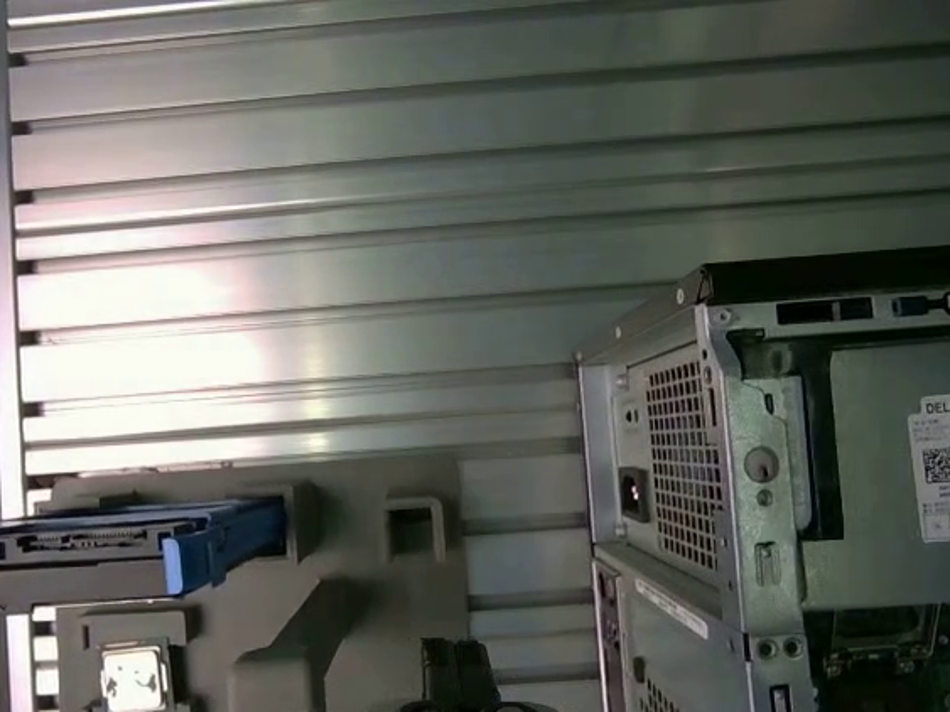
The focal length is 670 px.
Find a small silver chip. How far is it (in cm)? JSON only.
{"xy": [134, 679], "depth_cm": 33.6}
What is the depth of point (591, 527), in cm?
34.3
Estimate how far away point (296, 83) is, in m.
0.367
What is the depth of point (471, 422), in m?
0.357
